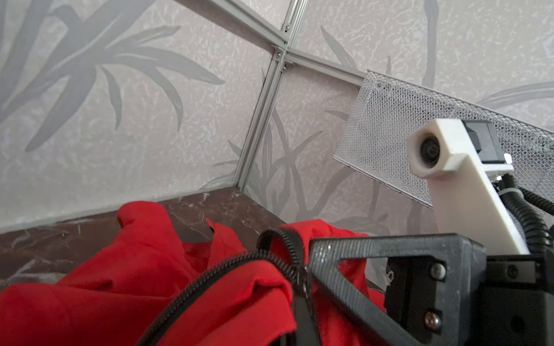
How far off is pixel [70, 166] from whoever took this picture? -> 16.9 in
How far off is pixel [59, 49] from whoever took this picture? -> 14.0 in
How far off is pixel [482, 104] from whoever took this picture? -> 19.9 in
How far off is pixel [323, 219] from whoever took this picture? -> 27.4 in
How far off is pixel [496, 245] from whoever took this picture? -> 5.6 in
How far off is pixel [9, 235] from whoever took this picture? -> 14.2 in
